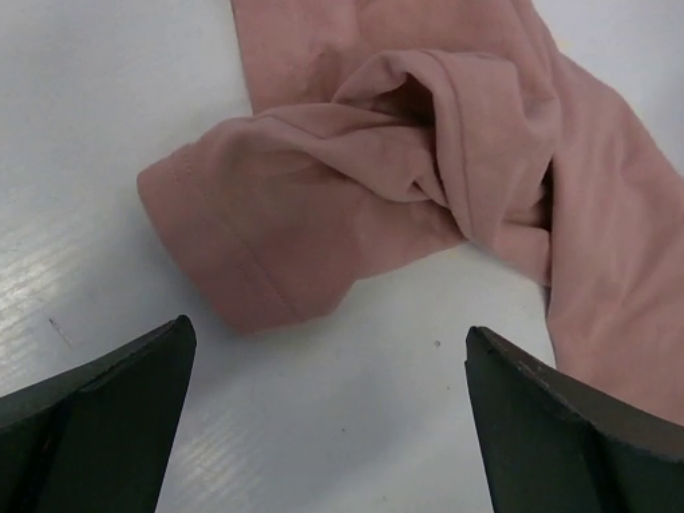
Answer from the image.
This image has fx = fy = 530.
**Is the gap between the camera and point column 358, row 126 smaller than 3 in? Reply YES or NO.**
NO

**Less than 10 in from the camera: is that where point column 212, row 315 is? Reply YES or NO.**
YES

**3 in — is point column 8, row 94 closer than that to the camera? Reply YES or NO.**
NO

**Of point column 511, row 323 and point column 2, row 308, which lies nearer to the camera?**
That's point column 2, row 308.

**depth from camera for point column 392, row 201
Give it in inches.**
Point column 392, row 201 sits about 8.3 in away.

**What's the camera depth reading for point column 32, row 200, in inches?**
7.3 in from the camera.

